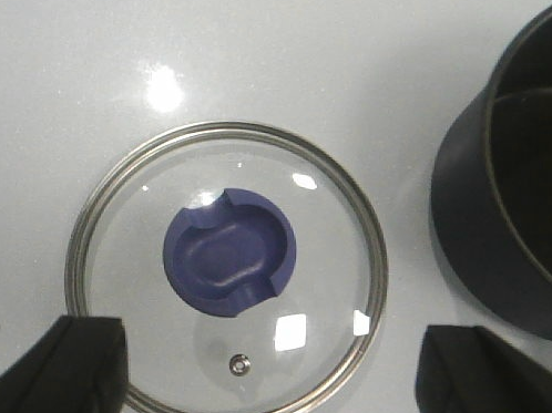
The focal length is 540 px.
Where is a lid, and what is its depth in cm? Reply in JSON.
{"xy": [232, 244], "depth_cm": 25.3}
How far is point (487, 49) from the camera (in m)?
0.34
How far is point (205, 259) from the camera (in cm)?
24.9
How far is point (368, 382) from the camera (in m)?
0.29
